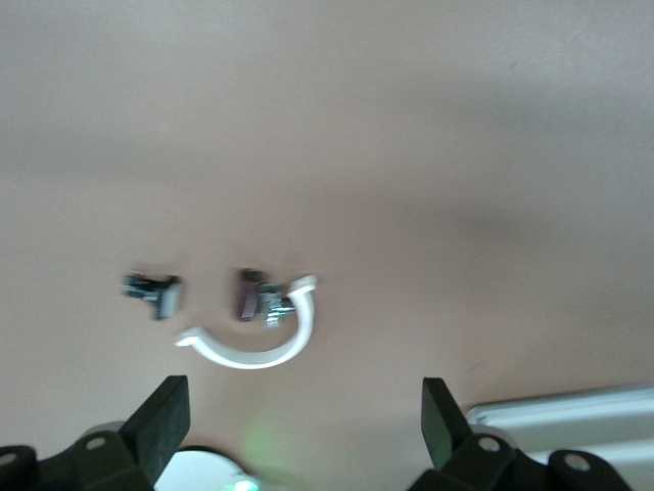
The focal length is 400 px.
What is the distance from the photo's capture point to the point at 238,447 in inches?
25.10

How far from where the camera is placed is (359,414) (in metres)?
0.599

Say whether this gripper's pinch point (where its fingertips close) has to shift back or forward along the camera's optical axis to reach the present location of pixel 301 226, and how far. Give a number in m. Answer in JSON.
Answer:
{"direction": "forward", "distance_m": 0.288}

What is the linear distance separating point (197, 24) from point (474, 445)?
395 millimetres

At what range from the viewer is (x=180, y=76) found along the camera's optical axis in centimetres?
37.9

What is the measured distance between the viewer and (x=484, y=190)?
0.429 m

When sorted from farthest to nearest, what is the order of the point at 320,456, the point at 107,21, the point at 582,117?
the point at 320,456 → the point at 582,117 → the point at 107,21

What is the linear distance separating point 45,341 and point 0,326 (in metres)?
0.058

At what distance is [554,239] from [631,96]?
0.159 meters

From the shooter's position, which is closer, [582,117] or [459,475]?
[459,475]

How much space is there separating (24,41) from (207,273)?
11.25 inches

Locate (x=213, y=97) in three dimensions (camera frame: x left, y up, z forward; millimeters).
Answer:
(115, 150, 388)

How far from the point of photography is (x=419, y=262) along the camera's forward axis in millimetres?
472

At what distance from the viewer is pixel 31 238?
465 millimetres

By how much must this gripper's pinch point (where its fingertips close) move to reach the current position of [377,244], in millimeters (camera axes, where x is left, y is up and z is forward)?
(-65, 68, 298)

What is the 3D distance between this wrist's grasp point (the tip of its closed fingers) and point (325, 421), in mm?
486

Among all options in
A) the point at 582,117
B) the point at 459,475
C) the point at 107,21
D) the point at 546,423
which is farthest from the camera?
the point at 546,423

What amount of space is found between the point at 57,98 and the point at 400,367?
0.511 metres

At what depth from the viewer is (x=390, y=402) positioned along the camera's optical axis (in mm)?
585

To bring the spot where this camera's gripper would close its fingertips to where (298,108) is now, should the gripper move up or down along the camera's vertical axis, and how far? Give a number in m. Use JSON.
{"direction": "up", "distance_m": 0.202}

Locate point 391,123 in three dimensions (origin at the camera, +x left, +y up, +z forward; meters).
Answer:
(-0.062, 0.127, 0.397)

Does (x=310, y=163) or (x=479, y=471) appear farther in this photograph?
(x=310, y=163)

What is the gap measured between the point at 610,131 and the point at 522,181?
0.307ft

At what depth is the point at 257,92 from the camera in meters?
0.385

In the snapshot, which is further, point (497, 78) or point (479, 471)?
point (497, 78)

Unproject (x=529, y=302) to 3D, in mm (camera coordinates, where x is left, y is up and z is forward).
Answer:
(-252, -66, 498)

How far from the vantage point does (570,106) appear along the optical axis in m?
0.386
